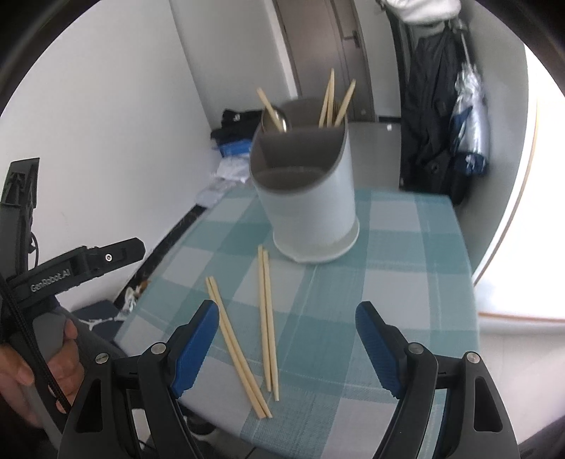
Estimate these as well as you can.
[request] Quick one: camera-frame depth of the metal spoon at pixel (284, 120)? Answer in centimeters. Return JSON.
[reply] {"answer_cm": 23.1}
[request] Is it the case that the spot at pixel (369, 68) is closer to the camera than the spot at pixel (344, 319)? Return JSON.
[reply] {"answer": false}
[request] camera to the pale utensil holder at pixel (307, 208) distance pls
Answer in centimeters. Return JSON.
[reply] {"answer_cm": 20.3}
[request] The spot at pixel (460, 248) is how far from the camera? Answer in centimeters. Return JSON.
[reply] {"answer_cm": 21.7}
